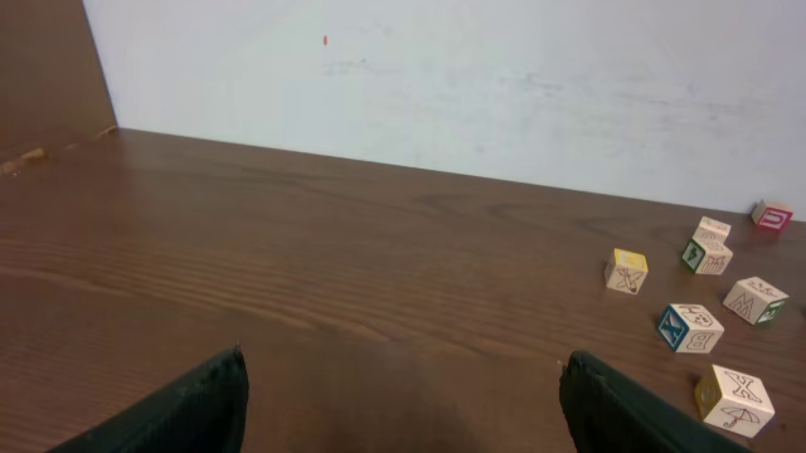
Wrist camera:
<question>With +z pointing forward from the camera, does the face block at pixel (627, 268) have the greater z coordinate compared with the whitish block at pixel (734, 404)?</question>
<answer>yes</answer>
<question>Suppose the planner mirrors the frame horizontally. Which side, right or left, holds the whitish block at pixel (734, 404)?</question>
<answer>left</answer>
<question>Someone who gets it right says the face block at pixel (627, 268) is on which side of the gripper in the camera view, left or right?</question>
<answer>right</answer>
